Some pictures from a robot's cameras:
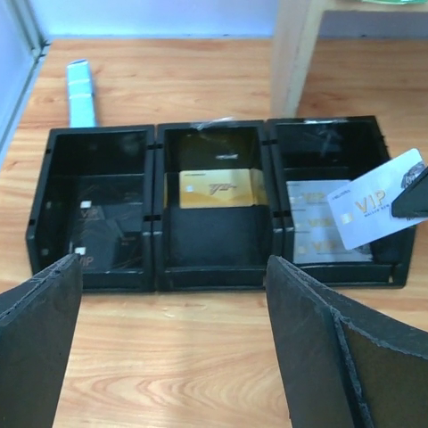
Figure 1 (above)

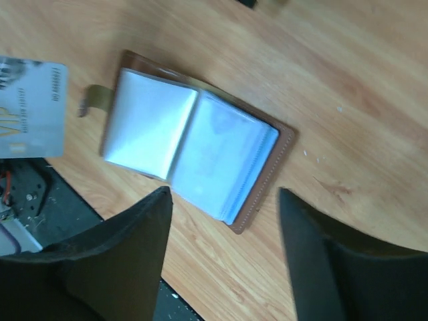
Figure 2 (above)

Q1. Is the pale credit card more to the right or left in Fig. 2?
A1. left

